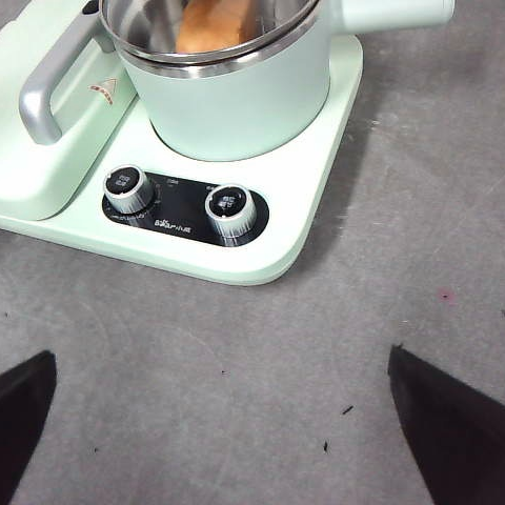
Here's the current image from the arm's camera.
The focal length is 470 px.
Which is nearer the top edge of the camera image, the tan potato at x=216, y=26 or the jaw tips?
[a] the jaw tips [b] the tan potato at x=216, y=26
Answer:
b
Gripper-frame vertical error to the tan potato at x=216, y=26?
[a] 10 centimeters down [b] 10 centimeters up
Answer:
b
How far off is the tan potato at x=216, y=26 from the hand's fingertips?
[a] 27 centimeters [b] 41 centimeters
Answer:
a
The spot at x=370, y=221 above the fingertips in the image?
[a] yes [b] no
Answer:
a
